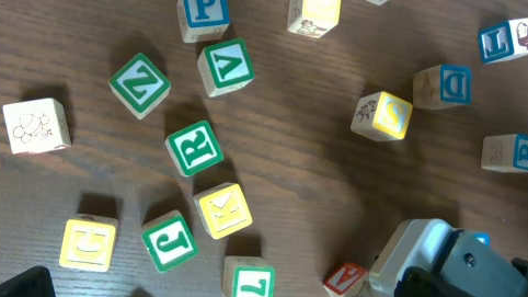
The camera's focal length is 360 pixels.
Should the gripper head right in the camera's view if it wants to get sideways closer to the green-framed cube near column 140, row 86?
No
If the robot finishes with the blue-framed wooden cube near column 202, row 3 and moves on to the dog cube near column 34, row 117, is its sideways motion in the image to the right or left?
Left
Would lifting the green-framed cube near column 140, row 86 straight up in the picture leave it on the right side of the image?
No
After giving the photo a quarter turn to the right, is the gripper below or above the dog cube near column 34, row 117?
Below
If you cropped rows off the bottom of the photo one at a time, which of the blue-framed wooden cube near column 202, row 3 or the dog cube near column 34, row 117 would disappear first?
The dog cube
